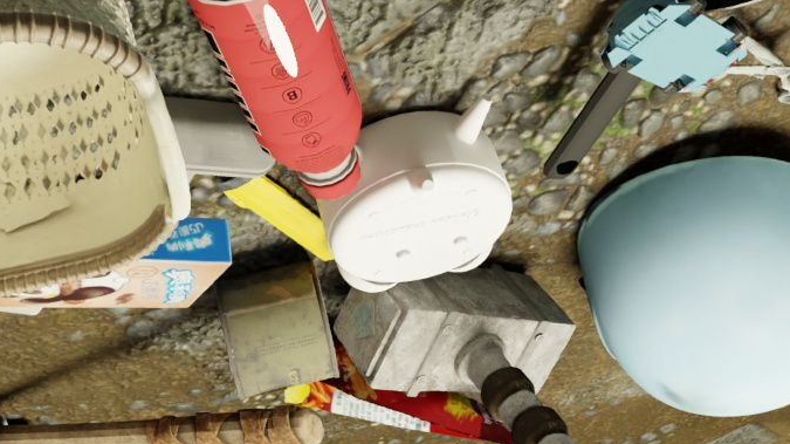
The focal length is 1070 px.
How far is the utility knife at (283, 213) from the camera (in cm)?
73.8
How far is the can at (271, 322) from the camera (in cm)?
78.4
